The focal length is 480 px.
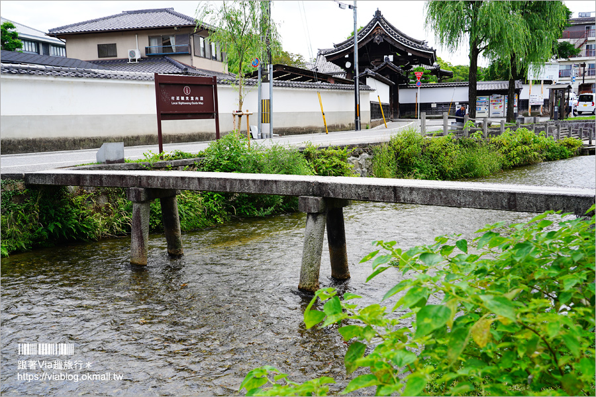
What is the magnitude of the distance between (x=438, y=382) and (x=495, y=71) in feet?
122

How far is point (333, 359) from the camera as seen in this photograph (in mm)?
4086

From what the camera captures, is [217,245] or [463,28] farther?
[463,28]

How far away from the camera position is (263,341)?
446cm

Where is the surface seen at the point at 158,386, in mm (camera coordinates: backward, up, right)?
(-3688, -1448, -1071)

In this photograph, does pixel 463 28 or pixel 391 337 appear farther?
pixel 463 28

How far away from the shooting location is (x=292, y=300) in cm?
543

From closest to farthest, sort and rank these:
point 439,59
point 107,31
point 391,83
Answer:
point 107,31 → point 391,83 → point 439,59

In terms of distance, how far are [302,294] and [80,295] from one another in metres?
2.63

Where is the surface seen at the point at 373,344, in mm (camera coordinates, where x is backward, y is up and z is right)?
(-4199, -1278, 658)

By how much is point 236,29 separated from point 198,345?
13.9m

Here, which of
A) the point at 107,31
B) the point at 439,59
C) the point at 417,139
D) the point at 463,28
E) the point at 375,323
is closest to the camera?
the point at 375,323

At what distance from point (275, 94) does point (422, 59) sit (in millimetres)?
14617

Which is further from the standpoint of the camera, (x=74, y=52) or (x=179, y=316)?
(x=74, y=52)

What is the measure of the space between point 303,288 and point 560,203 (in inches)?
113

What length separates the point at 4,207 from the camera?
742 cm

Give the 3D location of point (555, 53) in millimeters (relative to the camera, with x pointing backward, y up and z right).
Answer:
(-31516, 9546, 16895)

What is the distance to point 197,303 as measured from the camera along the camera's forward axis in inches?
213

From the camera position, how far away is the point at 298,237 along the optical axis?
27.3 feet

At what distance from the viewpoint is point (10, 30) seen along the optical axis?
32250mm

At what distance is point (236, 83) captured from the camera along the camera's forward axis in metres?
19.3

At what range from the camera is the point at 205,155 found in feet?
33.1

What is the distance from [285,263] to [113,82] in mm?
11095
